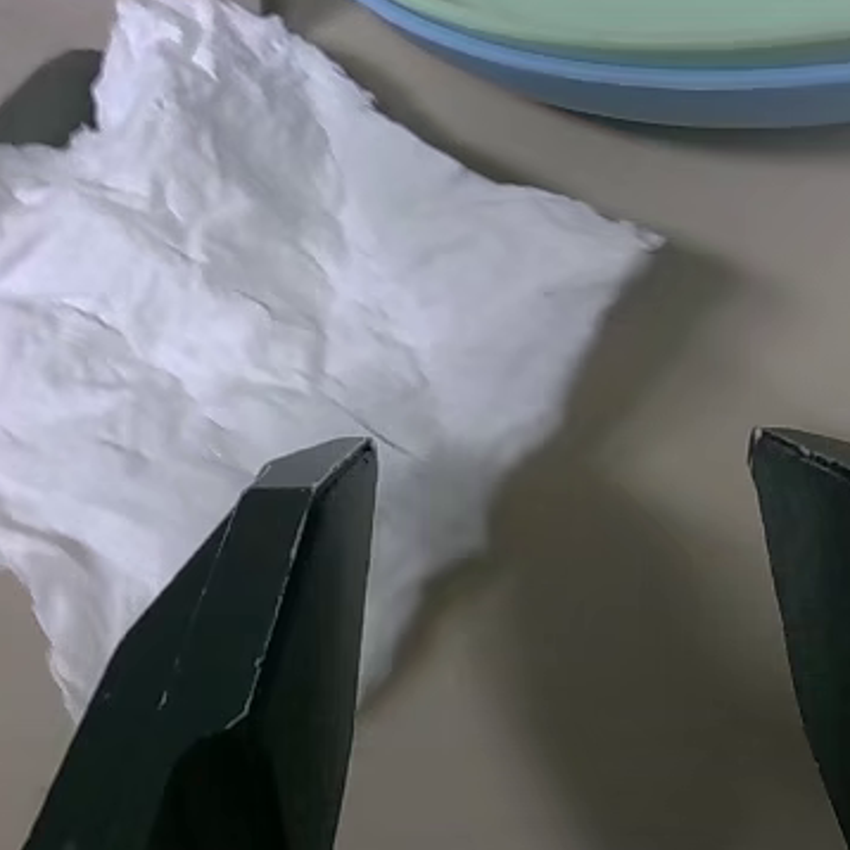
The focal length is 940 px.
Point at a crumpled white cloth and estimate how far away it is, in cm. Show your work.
Position in the image: (207, 345)
Endpoints: (26, 590), (345, 75)
Span in pixels = √((345 - 26)² + (590 - 75)²) = 606 px
True span ≈ 9.5 cm
Depth = focal length · true span / span in pixels = 940 · 9.5 / 606 = 14.7 cm
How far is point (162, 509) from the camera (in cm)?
12.3
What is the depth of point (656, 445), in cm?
12.7
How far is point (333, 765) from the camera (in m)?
0.078
